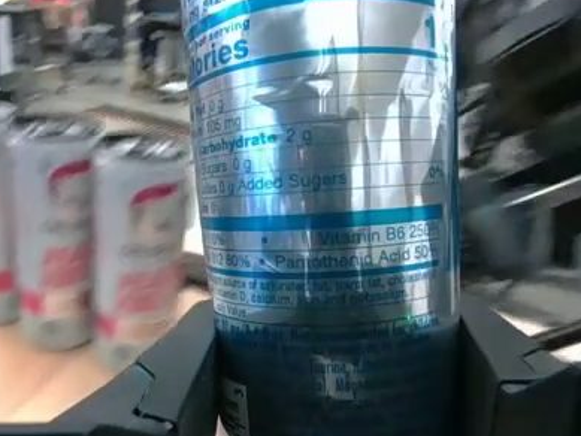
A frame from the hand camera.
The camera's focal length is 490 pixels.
How far off is the spot at column 208, row 435 from whoever took this picture? No need to be exact.
6 cm
How much farther into the scene does the spot at column 141, row 35 lie than the spot at column 339, row 211? No need to be exact.
534 cm
please estimate depth for the spot at column 208, row 173
No need to be exact.
9 cm
distance from camera to the spot at column 393, row 403? No need to be exact.
8 cm
Camera distance of the spot at column 535, row 359? No need to be exact.
7 cm
